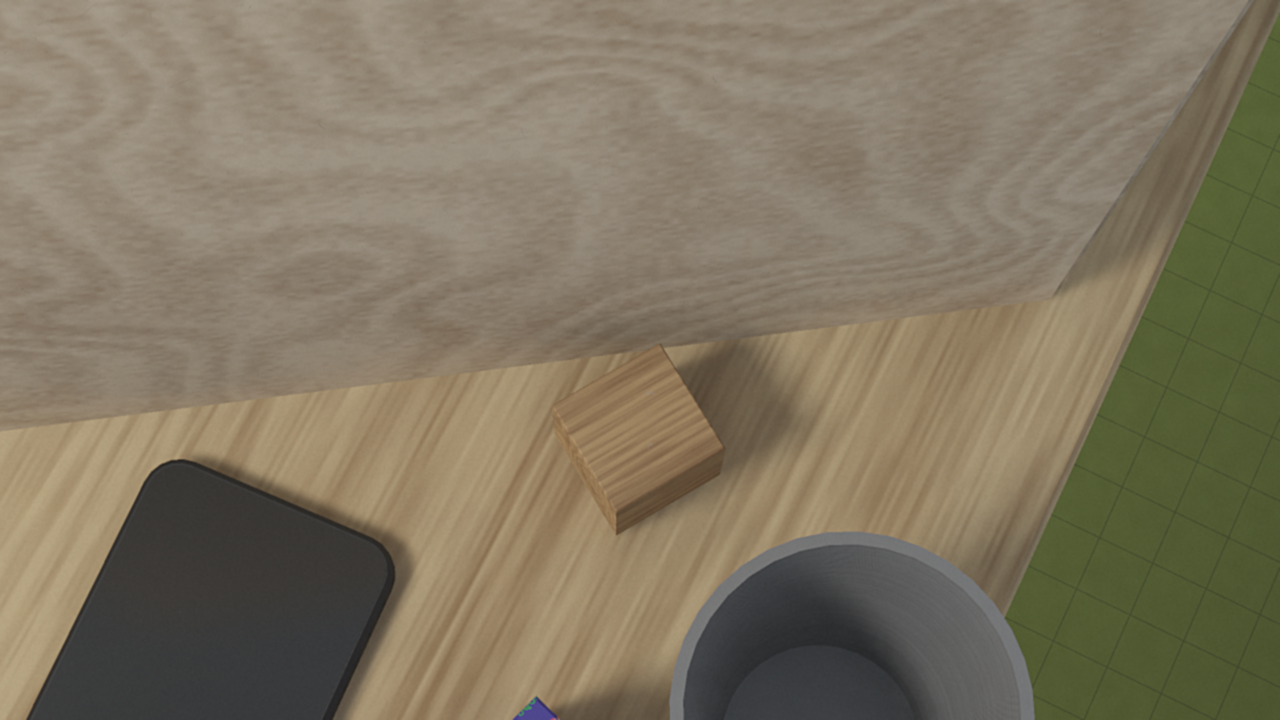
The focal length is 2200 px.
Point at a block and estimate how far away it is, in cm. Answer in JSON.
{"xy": [638, 439], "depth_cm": 55.7}
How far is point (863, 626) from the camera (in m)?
0.552
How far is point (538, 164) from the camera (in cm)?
44.8
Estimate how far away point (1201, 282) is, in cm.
134.0
